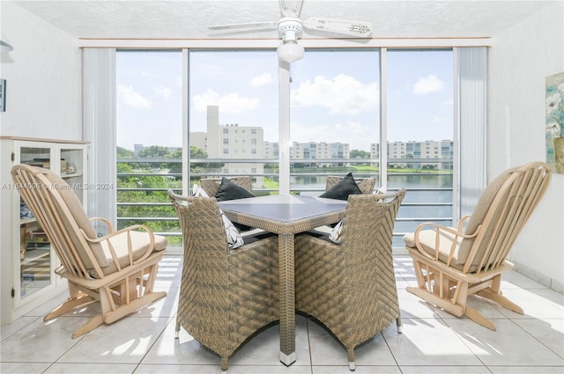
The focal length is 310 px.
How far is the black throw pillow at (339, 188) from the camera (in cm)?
288.7
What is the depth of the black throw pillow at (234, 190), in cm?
297.9
